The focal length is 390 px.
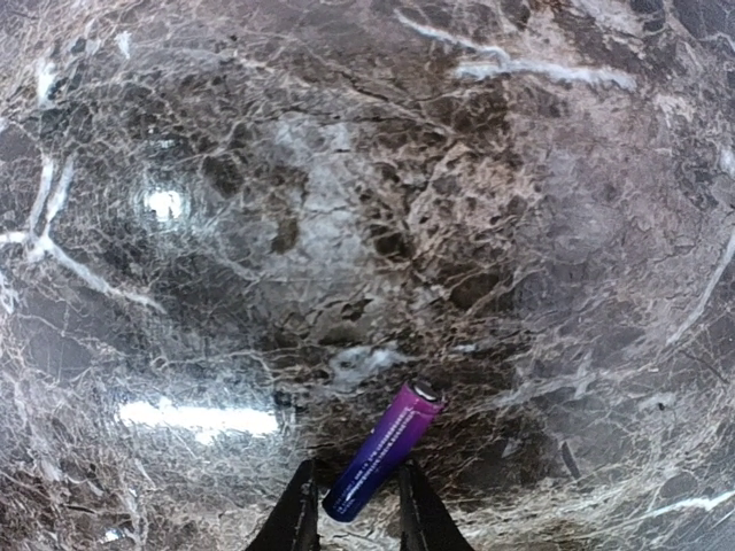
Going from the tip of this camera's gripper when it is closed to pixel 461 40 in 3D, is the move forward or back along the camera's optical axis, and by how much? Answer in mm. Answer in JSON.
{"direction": "back", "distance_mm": 19}

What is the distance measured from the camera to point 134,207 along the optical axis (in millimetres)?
86

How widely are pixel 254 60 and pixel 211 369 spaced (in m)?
0.074

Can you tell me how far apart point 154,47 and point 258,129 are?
38mm

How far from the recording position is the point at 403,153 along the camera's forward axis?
80mm

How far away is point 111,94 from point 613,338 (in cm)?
14.3

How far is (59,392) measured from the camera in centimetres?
9.8

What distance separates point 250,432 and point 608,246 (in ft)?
0.331

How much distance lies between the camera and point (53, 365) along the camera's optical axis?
0.097 m

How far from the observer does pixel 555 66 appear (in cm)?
7.4

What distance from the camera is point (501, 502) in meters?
0.096

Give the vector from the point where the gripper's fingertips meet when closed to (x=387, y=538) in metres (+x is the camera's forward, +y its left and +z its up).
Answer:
(0.007, -0.009, -0.027)

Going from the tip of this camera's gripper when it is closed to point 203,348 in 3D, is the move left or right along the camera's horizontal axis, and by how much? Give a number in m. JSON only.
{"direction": "left", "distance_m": 0.038}

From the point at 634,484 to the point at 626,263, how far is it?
7.6cm

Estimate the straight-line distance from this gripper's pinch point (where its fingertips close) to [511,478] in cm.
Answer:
4.3

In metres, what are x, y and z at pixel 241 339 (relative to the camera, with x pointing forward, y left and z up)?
(0.090, 0.027, -0.015)

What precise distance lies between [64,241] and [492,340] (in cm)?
11.5

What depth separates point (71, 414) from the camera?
100mm

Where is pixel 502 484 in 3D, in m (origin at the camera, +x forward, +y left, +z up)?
(0.095, -0.041, -0.058)

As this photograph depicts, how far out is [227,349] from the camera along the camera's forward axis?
91 mm

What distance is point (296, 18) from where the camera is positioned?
0.247ft

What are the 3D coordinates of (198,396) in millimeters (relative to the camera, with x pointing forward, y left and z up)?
(94, 41, -31)

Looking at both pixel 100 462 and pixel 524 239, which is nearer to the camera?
pixel 524 239
